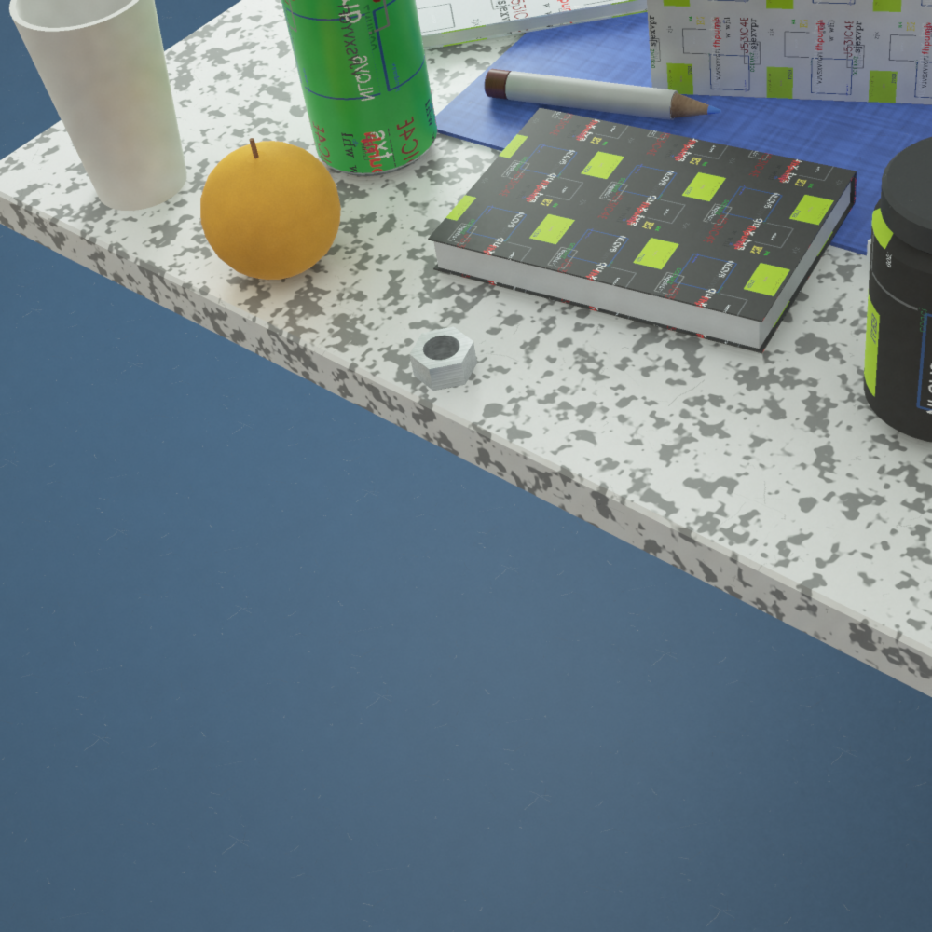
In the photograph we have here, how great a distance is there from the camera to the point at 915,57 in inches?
32.46

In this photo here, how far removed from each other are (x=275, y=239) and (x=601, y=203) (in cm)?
15.7

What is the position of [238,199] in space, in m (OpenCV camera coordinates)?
(-0.107, -0.125, 0.772)

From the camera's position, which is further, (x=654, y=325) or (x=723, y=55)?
(x=723, y=55)

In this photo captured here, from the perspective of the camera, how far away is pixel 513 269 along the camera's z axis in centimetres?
77.4

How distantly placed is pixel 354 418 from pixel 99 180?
0.860m

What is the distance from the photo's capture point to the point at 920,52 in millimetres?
822

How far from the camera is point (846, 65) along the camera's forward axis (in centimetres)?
83.9

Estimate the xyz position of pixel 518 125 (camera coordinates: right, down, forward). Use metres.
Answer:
(0.028, -0.182, 0.879)

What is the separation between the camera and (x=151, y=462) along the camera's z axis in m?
1.710

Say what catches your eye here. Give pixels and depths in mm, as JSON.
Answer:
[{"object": "nut", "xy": [441, 349], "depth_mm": 754}, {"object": "marker", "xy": [593, 95], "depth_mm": 868}]

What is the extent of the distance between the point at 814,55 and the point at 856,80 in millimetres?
26

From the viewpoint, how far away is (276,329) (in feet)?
2.593

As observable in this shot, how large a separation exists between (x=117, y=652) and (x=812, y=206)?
955mm

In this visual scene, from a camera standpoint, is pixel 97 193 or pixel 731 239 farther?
pixel 97 193

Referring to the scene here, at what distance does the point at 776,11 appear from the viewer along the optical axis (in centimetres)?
82.8

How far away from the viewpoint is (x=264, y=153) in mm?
783

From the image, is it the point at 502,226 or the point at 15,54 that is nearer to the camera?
the point at 502,226
